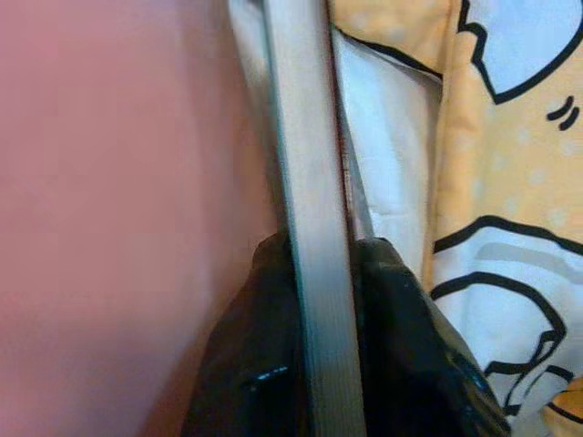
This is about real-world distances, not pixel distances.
The point at column 374, row 62 lies at a distance from the point at column 454, row 134 of about 76 millimetres.
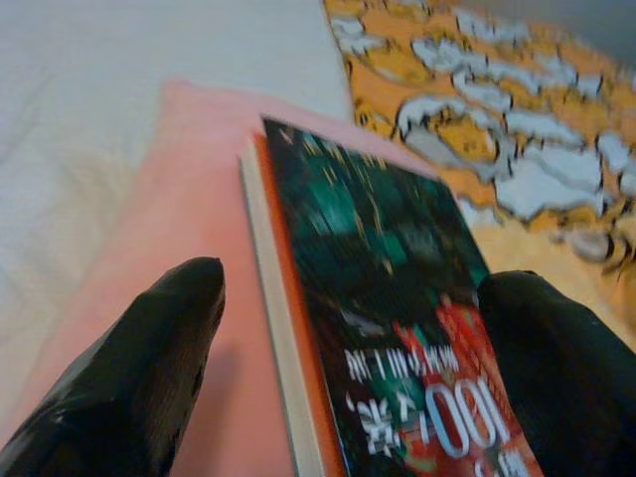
The point at column 579, row 59 lies at a distance from the point at column 405, row 327 of about 1068 millimetres.
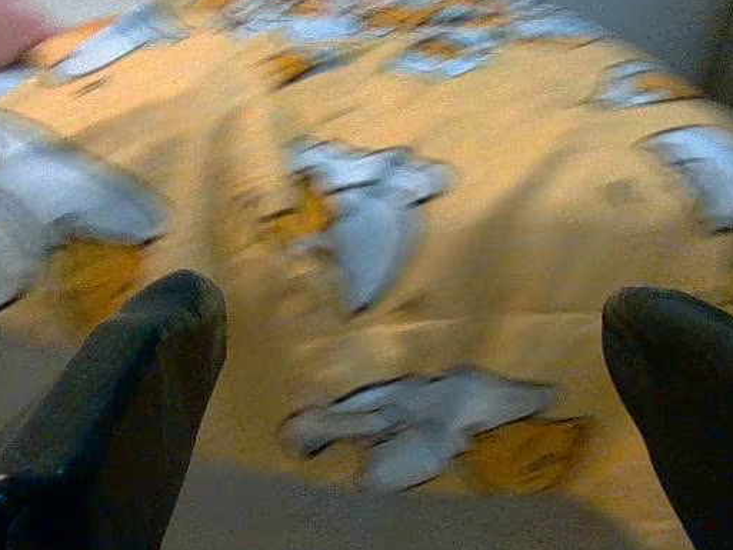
The point at column 380, row 116 lies at a distance from the point at column 436, row 386 of about 274 millimetres.
